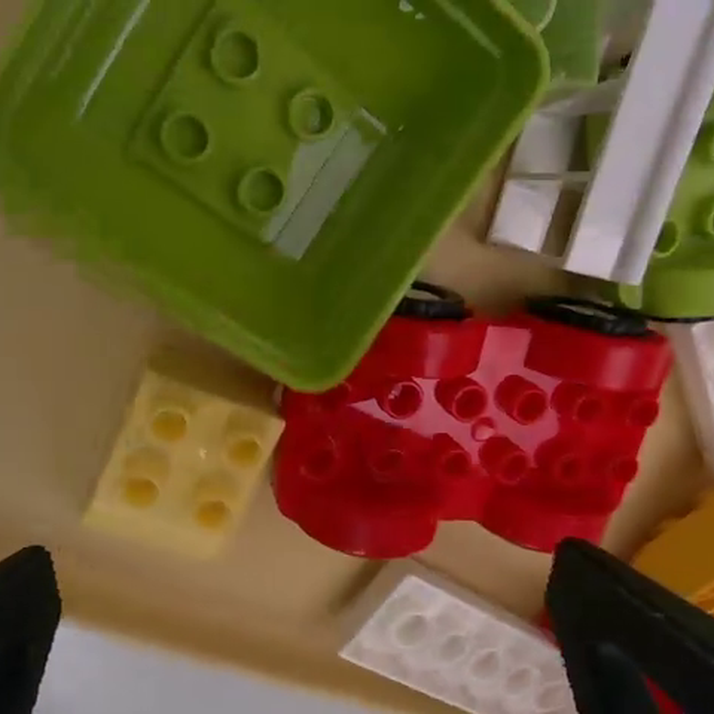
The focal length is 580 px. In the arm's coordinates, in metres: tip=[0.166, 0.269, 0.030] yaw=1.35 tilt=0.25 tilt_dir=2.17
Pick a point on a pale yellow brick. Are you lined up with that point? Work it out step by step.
Pale yellow brick: pixel (188, 461)
Spot straight below the gripper: (271, 454)
Error right in the image ≈ -0.020 m
Error up in the image ≈ 0.001 m
Image right, in the arm's axes = (cos(yaw), sin(yaw)) = (cos(1.35), sin(1.35)) = (0.219, 0.976)
Image up, in the arm's axes = (-sin(yaw), cos(yaw)) = (-0.976, 0.219)
Move = error right × image right + error up × image up = -0.020 × (0.219, 0.976) + 0.001 × (-0.976, 0.219) = (-0.005, -0.019) m
New position = tip + move = (0.166, 0.269) + (-0.005, -0.019) = (0.161, 0.250) m
Length of the move = √((-0.005)² + (-0.019)²) = 0.01965 m
Lined up (within 0.02 m)? 0.01965 < 0.02, so yes
